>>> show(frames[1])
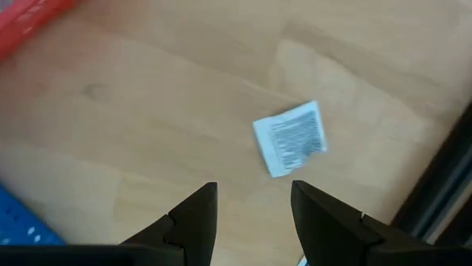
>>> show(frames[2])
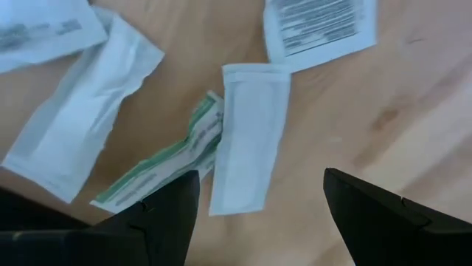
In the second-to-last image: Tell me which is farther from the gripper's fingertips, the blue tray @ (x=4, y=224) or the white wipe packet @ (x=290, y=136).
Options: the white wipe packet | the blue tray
the blue tray
